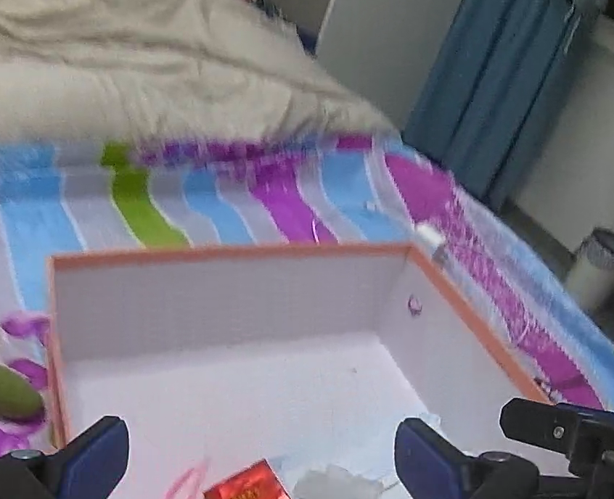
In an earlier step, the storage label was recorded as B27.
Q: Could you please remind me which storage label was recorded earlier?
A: The storage label recorded earlier was B27.
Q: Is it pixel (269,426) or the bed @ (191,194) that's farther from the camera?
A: I'd go with the bed @ (191,194).
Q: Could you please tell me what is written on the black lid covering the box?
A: The box has no black lid over it; it is open at the top.
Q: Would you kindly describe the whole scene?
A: An open box with a white interior and orange-pink edges sits in front of a colourful striped fabric, with a few items inside it, including something red. Beige fabric lies behind it, and a blue curtain hangs in the background. Dark gripper parts show along the bottom of the view.
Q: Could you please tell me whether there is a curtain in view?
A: Yes, there is.
